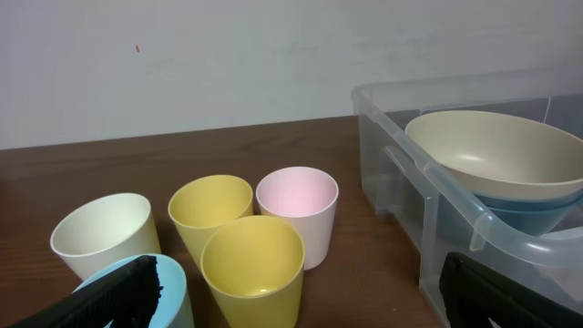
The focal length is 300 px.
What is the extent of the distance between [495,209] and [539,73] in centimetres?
24.5

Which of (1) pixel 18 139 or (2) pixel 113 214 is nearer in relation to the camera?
(2) pixel 113 214

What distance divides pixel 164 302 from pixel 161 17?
46.1 cm

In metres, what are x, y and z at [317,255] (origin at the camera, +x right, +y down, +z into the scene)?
(0.023, 0.090, 0.291)

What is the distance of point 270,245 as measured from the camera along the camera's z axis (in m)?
0.251

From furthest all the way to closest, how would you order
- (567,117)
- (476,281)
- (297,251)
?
(567,117), (297,251), (476,281)

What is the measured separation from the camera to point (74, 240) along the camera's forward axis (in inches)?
10.14

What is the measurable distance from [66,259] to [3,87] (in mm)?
500

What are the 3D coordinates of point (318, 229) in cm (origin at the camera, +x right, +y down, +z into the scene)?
(2.2, 5.7, 26.2)

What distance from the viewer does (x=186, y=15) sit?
1.613ft

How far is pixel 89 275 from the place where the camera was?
0.232 m

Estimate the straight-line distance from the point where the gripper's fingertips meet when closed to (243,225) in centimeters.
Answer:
15.8

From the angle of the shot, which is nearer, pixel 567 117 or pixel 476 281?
pixel 476 281

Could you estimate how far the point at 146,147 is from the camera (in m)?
0.553

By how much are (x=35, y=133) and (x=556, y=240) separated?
0.770m

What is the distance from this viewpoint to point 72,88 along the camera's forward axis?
535 millimetres

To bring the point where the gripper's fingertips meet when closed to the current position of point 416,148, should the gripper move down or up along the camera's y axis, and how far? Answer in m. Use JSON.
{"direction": "up", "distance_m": 0.046}

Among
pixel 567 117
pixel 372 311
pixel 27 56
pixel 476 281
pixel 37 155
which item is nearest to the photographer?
pixel 476 281

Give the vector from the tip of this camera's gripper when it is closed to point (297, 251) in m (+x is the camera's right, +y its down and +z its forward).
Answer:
(0.004, 0.032, 0.131)

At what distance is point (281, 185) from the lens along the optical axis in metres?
0.308

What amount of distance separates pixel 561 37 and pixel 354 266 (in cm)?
63.9

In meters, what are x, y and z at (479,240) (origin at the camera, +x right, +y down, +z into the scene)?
(0.112, 0.045, 0.176)

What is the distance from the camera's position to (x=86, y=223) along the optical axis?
0.883 ft

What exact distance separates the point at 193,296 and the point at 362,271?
0.166 meters

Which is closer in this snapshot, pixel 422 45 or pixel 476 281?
pixel 476 281

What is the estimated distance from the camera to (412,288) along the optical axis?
0.911 ft

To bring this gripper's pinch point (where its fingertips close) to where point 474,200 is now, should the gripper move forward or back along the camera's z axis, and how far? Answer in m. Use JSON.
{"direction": "forward", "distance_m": 0.083}
